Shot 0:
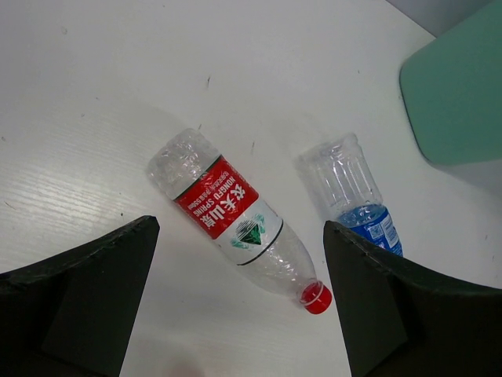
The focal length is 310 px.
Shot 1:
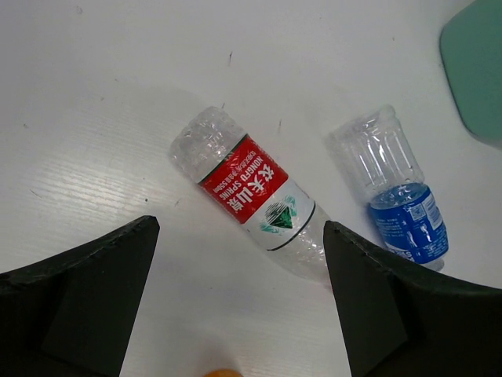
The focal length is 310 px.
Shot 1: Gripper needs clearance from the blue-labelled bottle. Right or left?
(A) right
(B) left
(B) left

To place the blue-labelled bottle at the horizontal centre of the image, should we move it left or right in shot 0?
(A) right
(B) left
(B) left

